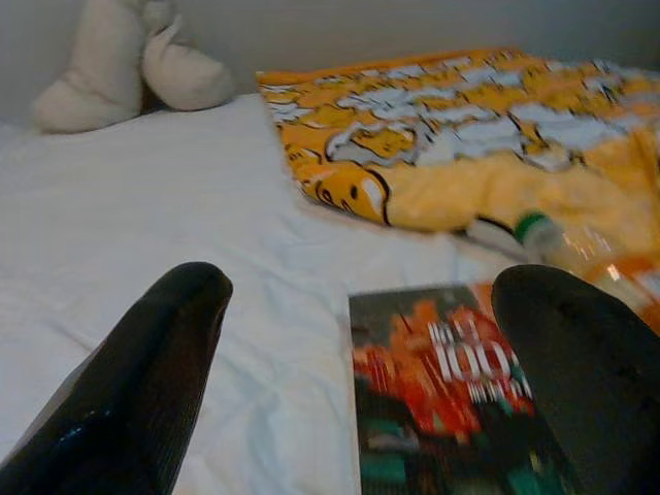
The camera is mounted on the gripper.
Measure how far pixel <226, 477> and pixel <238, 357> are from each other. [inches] 3.4 in.
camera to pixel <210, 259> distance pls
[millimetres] 423 mm.
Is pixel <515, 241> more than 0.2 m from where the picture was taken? Yes.
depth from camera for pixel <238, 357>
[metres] 0.300 m.
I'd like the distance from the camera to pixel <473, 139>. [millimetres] 599 mm.
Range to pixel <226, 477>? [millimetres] 229 mm.
